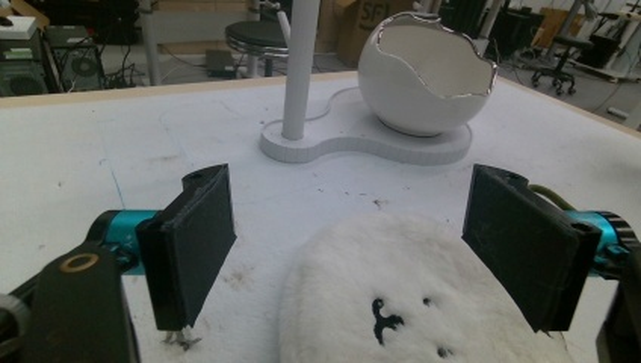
<question>Measure how far the spot at pixel column 207, row 321 and the spot at pixel column 416, row 247 are from each other.
A. 145 millimetres
B. 266 millimetres</question>
<answer>A. 145 millimetres</answer>
<question>Who is nearer to the camera, the spot at pixel column 207, row 321 or the spot at pixel column 27, row 85?
A. the spot at pixel column 27, row 85
B. the spot at pixel column 207, row 321</question>
<answer>B. the spot at pixel column 207, row 321</answer>
<question>Depth-wise, which is further back, the spot at pixel column 109, row 171 or the spot at pixel column 263, row 114?
A. the spot at pixel column 109, row 171
B. the spot at pixel column 263, row 114</question>
<answer>B. the spot at pixel column 263, row 114</answer>
